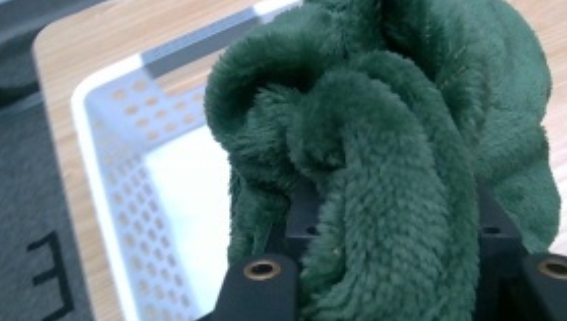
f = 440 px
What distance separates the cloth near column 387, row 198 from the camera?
Roughly 6.9 cm.
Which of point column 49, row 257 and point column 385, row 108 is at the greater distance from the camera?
The farther one is point column 49, row 257.
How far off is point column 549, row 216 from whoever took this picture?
I'd estimate 11.2 cm.
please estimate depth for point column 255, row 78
Its depth is about 9.3 cm.
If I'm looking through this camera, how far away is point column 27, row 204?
I'd estimate 110.8 cm.
